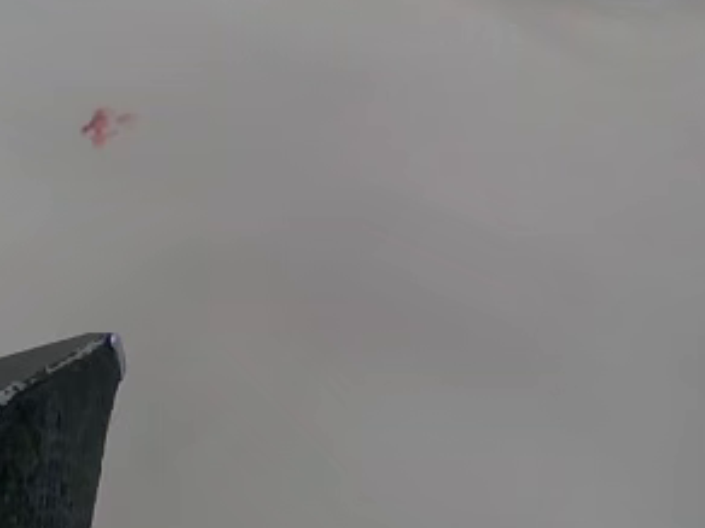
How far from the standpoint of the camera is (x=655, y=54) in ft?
0.94

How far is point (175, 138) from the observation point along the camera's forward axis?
22.8cm

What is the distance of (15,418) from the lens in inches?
2.93

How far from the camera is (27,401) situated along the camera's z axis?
3.05 inches

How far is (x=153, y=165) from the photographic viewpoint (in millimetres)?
222

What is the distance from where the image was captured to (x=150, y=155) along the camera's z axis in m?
0.22

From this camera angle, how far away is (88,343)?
0.10 m

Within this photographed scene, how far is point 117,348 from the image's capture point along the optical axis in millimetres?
102
